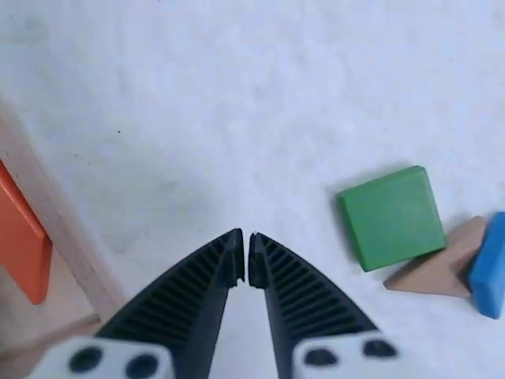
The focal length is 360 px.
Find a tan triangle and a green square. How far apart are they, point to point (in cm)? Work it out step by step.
Tan triangle: at (437, 272), depth ≈ 15.9 cm
Green square: at (391, 220), depth ≈ 15.3 cm
Offset across the image ≈ 3.3 cm
Depth offset = 15.9 - 15.3 = 0.6 cm
Total distance = √(offset across the image² + depth offset²) = √(3.3² + 0.6²) = 3.4 cm
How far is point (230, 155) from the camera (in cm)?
16.0
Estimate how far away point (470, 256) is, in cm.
15.7
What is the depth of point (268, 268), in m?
0.11
